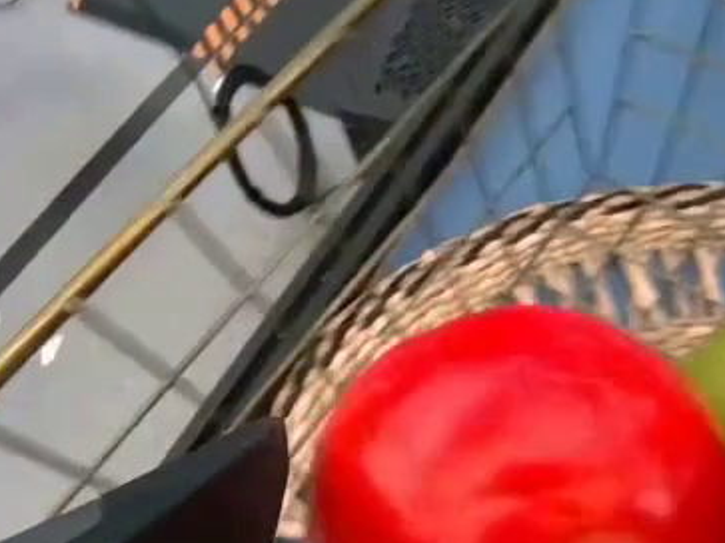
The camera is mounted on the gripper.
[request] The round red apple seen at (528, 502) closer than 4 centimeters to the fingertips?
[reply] yes
